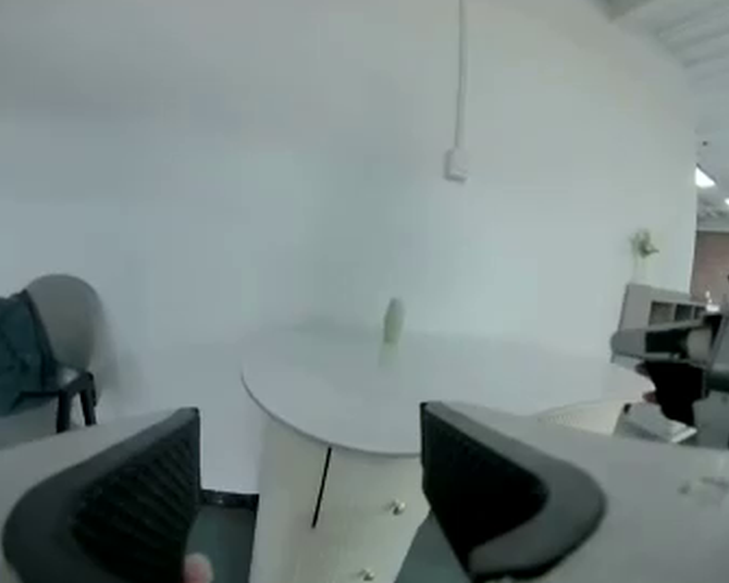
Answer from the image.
**Question:** Is pixel column 214, row 70 nearer to the point the photo was taken from than pixel column 273, row 436? Format: JSON
**Answer:** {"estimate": false}

**Question:** Depth estimate for pixel column 209, row 499, please. In millimetres, please. A rough figure will do. Format: JSON
**Answer:** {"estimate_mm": 1024}

**Question:** In three-dimensional space, how far apart are the dark jacket at pixel column 11, row 357 and pixel column 214, row 70? In millimetres, please. A rough figure will do. Format: JSON
**Answer:** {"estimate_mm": 1056}

**Question:** How far is pixel column 48, row 85 from where the picture was taken? In millimetres, please. A rough figure will do. Format: JSON
**Answer:** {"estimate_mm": 596}

**Question:** Depth of pixel column 157, row 331 minus depth of pixel column 166, row 114? In millimetres, please. A rough figure will do. Format: JSON
**Answer:** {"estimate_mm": 122}

**Question:** For this image, determine the depth of the dark jacket at pixel column 11, row 357. In millimetres, please. A rough figure will do. Format: JSON
**Answer:** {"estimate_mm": 607}

**Question:** If I'm looking through this camera, how far away is pixel column 220, row 255? In millimetres, please. A rough figure will do. Format: JSON
**Answer:** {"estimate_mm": 890}

**Question:** Straight-line distance, pixel column 48, row 85 to pixel column 209, row 499? In millimetres, please. A rough figure will do. Format: JSON
**Answer:** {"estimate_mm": 1528}

